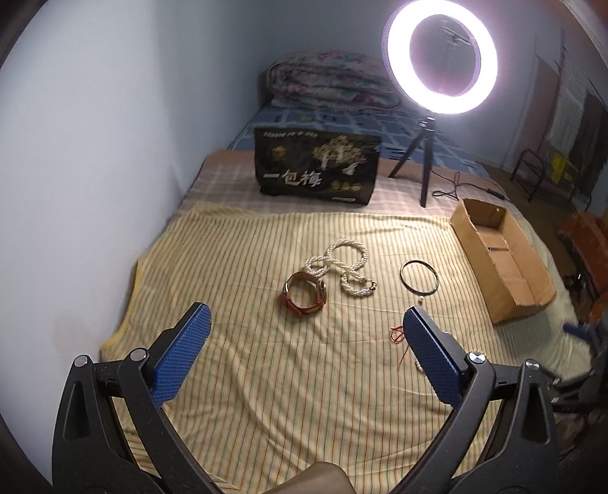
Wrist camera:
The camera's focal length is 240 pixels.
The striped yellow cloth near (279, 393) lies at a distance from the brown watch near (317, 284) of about 15.1cm.
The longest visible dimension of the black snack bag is 23.5cm.
